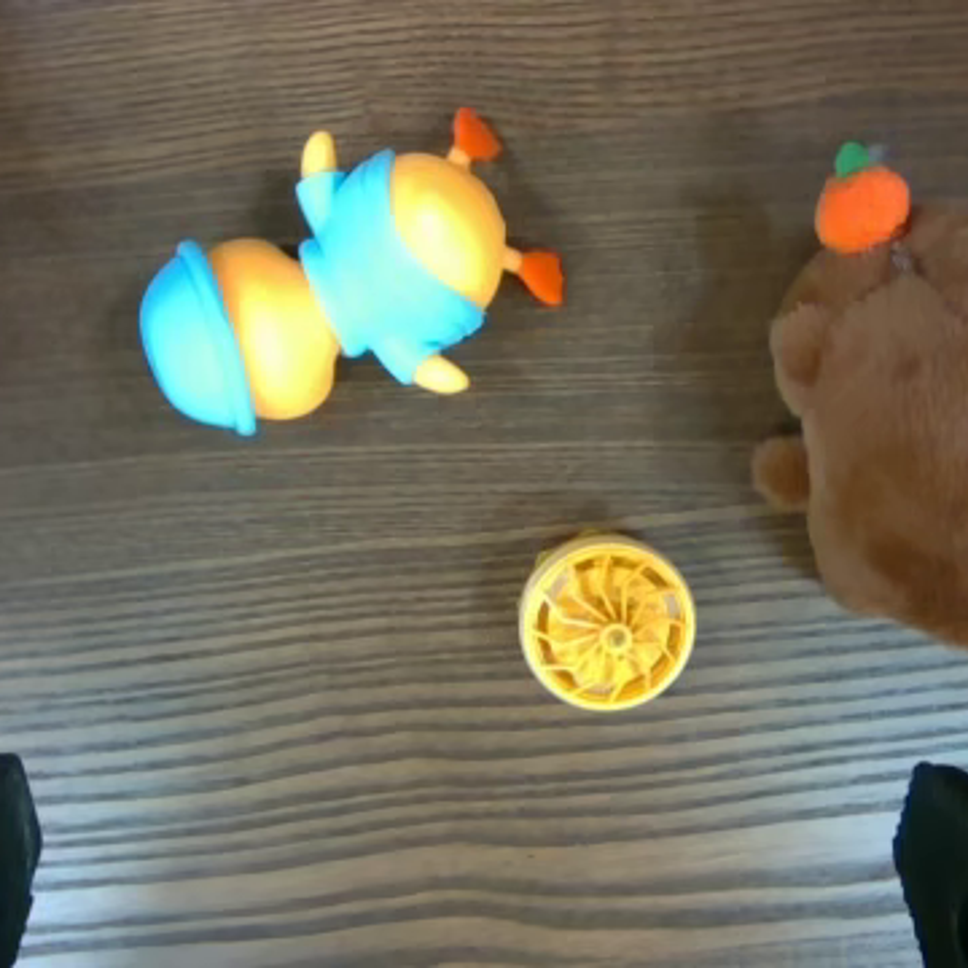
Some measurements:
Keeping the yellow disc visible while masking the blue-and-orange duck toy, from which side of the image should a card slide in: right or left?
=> left
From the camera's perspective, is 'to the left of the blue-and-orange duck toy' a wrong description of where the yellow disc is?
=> yes
